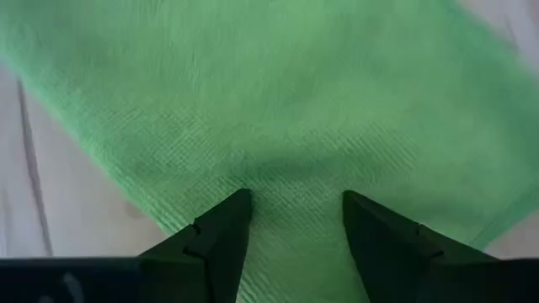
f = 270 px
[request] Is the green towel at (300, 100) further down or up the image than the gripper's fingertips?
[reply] Up.
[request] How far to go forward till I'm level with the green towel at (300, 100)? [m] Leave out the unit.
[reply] 0.014
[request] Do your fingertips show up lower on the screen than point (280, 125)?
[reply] Yes.
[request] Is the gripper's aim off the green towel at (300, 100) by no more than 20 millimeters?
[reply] No.
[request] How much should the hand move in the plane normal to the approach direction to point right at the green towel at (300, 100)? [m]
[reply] 0.001 right, 0.038 up
